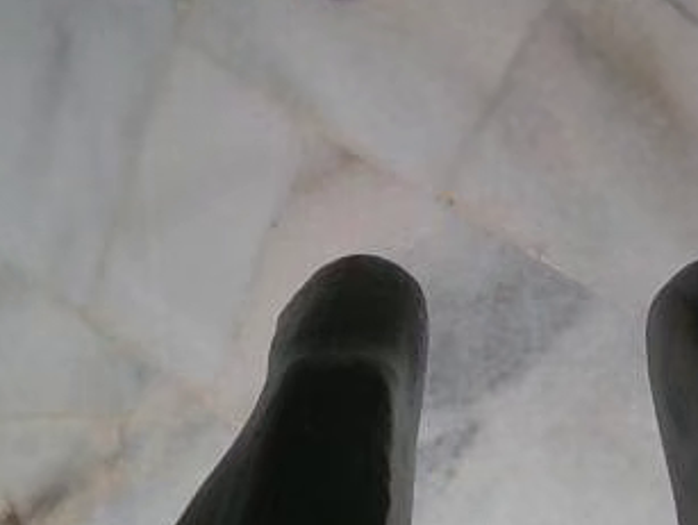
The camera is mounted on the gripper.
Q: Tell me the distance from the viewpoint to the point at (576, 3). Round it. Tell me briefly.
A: I'd say 62 cm.
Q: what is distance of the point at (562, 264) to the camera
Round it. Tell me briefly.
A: Approximately 64 cm.
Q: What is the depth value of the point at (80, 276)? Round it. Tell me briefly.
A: 83 cm.
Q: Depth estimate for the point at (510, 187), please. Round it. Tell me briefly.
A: I'd say 65 cm.
